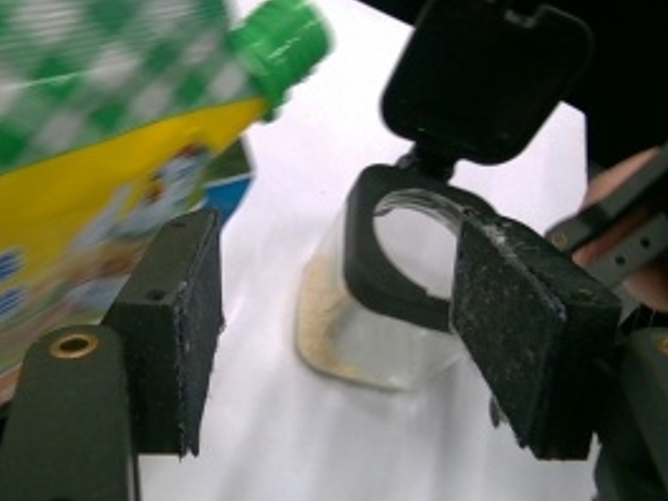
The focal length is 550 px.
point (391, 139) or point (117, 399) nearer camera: point (117, 399)
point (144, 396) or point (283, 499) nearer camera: point (144, 396)
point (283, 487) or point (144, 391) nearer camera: point (144, 391)
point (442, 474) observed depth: 27.2 centimetres
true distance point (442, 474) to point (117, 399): 24.2 centimetres
